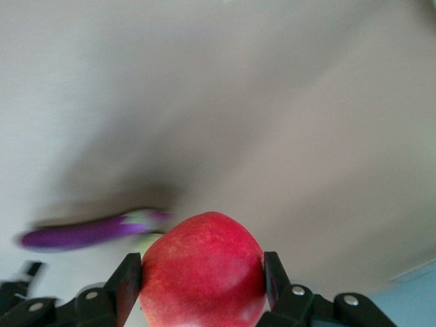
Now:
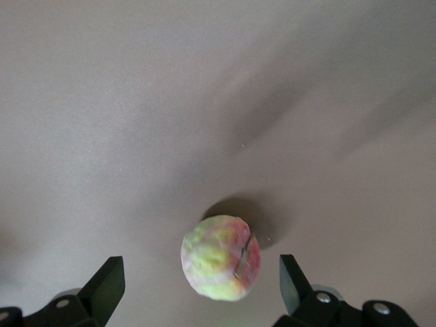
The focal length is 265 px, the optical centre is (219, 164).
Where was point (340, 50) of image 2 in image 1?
[200, 164]
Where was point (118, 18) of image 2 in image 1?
[78, 157]
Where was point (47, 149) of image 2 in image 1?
[37, 217]
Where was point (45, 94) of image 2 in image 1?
[34, 191]
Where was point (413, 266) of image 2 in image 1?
[262, 248]
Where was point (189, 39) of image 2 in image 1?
[120, 164]
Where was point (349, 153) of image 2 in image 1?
[215, 204]
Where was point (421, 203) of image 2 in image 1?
[257, 221]
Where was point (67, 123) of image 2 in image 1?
[50, 204]
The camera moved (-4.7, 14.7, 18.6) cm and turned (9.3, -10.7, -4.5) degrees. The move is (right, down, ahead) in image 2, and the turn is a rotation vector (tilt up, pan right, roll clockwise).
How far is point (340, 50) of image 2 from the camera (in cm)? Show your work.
In image 1: (200, 164)
Lens distortion: small
With the camera's turn undone = (200, 164) rotated by (-9.3, 10.7, 4.5) degrees = (248, 208)
Parallax in y = 208 − 50 = 158 px
Pixels from centre = 208 − 164 = 44 px
Depth = (focal length × move down − pixels from centre × move ahead) ÷ parallax = (265 × 14.7 − 44 × 18.6) ÷ 158 = (3895.5 − 818.4) ÷ 158 = 3077.1 ÷ 158 = 19.5 cm
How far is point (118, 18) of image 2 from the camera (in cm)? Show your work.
In image 1: (78, 157)
Lens distortion: small
With the camera's turn undone = (78, 157) rotated by (-9.3, 10.7, 4.5) degrees = (135, 191)
Parallax in y = 191 − 18 = 173 px
Pixels from centre = 191 − 164 = 27 px
Depth = (focal length × move down − pixels from centre × move ahead) ÷ parallax = (265 × 14.7 − 27 × 18.6) ÷ 173 = (3895.5 − 502.2) ÷ 173 = 3393.3 ÷ 173 = 19.6 cm
